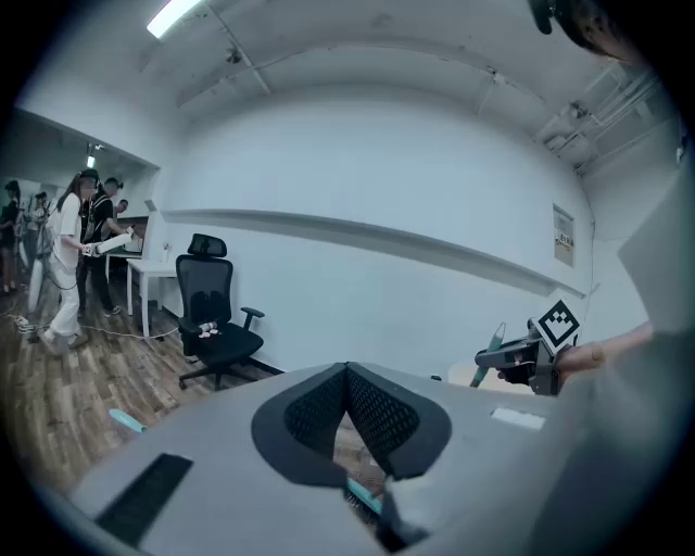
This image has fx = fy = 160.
The black office chair at x=212, y=315 is less than 190 centimeters from camera, true? Yes or no?
Answer:
yes
Less than 39 centimeters from the camera: is that where the surface at x=209, y=391 is? Yes or no?
Answer:
no
Give the 3D distance separating the surface at x=209, y=391 and the black office chair at x=212, y=315. Use cm. Number only.
Answer:
62.5
